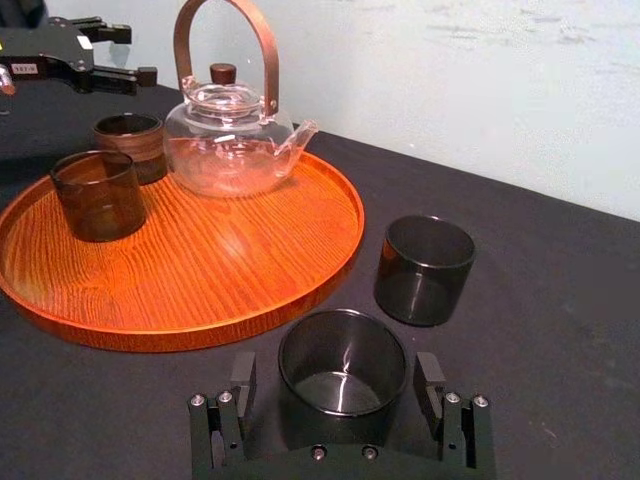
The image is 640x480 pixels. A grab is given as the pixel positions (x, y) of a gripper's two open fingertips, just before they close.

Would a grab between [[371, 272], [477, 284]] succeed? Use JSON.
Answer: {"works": true}

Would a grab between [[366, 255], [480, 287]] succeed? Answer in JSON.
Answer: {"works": true}

